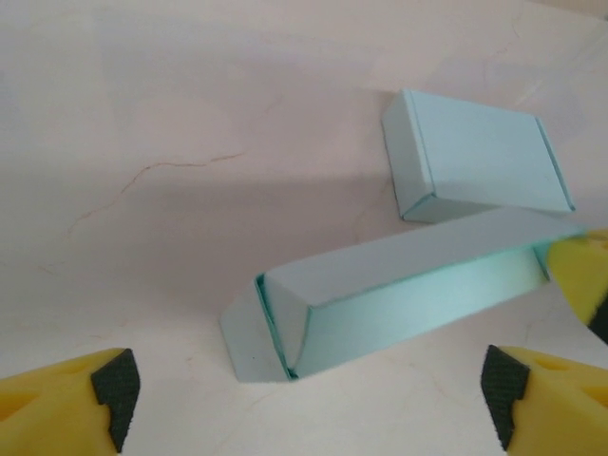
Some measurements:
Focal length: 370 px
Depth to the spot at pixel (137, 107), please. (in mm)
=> 268 millimeters
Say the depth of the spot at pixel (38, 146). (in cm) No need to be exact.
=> 23 centimeters
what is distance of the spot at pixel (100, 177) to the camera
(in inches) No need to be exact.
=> 9 inches
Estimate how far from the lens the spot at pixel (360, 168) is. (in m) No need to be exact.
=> 0.31 meters
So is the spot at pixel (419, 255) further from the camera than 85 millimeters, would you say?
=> yep
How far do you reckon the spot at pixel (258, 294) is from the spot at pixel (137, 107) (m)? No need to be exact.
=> 0.19 meters
